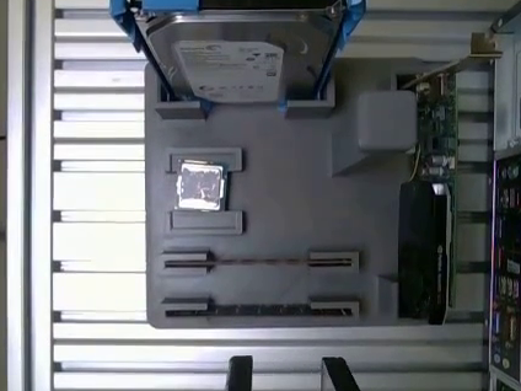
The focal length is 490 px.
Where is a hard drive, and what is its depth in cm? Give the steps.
Position in the image: (232, 39)
Edge pixels: (129, 36), (347, 37)
Span in the image = sqrt((347 - 129)^2 + (37 - 36)^2) = 218 px
True span ≈ 11.1 cm
Distance = focal length * true span / span in the image = 490 * 11.1 / 218 = 24.9 cm
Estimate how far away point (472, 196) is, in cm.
37.9
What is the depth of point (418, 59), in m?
0.38
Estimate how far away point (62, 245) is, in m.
0.38
